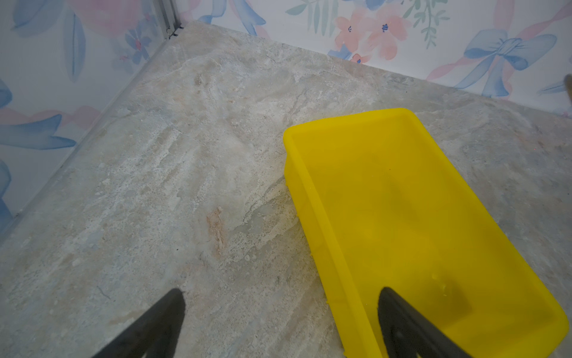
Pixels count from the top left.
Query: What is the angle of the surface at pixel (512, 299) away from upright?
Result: 1 deg
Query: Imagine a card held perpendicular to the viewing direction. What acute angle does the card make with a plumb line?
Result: 59 deg
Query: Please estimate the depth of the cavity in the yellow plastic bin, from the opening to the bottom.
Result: 7.2 centimetres
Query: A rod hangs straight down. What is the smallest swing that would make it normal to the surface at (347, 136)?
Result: 84 deg
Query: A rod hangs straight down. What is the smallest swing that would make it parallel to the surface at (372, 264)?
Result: 89 deg
